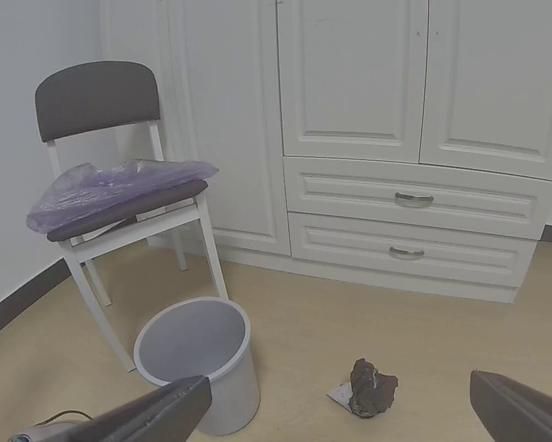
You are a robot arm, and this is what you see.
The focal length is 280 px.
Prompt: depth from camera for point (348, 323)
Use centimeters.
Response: 79.9 cm

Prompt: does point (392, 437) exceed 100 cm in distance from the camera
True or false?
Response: False

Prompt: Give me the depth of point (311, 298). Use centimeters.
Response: 92.9 cm

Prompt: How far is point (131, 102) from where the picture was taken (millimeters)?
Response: 862 mm

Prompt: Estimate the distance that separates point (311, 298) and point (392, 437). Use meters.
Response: 0.512 m

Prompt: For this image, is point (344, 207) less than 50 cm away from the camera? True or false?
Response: False

